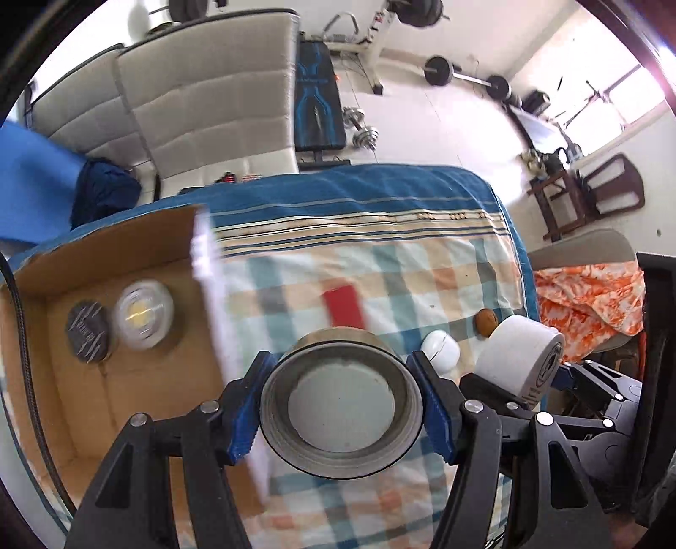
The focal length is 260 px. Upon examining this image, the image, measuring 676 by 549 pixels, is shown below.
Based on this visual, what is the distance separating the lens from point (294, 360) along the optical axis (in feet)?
0.303

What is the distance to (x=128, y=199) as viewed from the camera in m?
0.497

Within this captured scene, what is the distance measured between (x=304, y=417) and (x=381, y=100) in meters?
1.769

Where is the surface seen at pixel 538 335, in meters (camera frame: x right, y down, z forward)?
(0.121, 0.030, 0.122)

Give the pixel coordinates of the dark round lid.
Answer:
(87, 332)

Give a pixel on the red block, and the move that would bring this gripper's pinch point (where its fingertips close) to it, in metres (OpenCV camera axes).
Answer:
(344, 305), offset (0.005, -0.014, 0.156)

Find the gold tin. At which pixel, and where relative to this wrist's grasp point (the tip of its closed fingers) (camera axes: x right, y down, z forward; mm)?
(341,403), offset (1, 10, -39)

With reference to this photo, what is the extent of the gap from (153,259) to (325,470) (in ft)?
0.862

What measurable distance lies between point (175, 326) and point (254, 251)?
0.123 m

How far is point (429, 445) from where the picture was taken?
0.916 ft

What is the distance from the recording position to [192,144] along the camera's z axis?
509mm

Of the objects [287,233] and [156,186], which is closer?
[287,233]

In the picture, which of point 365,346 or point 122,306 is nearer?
point 365,346

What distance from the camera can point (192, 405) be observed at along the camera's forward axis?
230 mm

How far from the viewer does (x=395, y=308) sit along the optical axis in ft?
0.983

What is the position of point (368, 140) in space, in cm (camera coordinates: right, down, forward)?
(14.2, -71.2, 111.6)

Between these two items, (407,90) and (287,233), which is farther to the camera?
(407,90)

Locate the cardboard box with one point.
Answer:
(105, 380)

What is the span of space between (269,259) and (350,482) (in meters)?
0.285

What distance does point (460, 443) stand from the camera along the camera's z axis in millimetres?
61

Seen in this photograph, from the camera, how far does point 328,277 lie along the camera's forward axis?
290 millimetres
